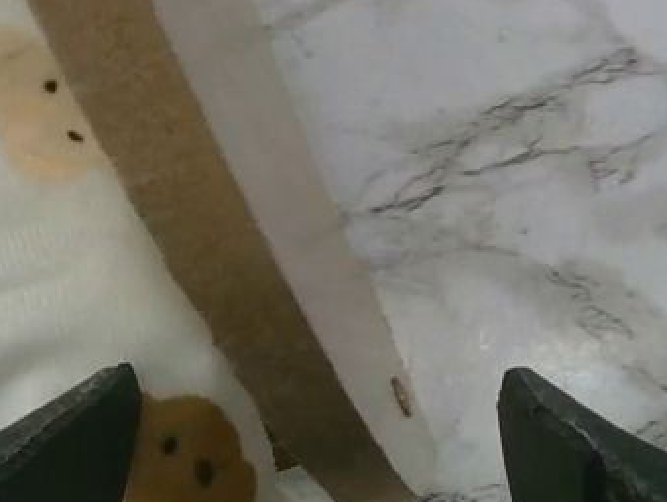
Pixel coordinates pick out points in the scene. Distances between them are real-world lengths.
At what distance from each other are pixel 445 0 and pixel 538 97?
5.9cm

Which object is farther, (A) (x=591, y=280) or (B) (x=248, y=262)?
(A) (x=591, y=280)

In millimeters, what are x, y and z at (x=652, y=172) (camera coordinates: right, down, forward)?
(128, -31, 308)

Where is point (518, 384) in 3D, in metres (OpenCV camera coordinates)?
(0.033, 0.024, 0.135)

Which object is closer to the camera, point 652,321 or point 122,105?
point 122,105

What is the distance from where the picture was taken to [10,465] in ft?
0.317

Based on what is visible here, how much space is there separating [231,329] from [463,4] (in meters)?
0.241

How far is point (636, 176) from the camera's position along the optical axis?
309mm

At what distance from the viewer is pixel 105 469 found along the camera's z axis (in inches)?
5.13

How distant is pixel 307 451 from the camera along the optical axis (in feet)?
0.498

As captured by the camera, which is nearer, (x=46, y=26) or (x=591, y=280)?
(x=46, y=26)

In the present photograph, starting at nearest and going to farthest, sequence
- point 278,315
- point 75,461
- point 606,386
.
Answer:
point 75,461 < point 278,315 < point 606,386

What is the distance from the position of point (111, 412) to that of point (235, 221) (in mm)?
40

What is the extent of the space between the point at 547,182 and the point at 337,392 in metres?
0.197

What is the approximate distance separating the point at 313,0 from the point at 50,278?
0.766ft

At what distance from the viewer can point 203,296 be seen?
0.134 metres

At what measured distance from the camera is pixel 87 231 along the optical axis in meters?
0.148

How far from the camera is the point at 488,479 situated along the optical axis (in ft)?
0.969

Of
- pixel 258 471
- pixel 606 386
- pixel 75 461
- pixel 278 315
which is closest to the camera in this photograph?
pixel 75 461

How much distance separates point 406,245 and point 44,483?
0.743ft

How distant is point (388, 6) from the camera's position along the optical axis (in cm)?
33.8

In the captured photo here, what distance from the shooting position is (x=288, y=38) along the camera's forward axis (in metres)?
0.342

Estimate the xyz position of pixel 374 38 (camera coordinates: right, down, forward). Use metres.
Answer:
(0.018, -0.091, 0.336)
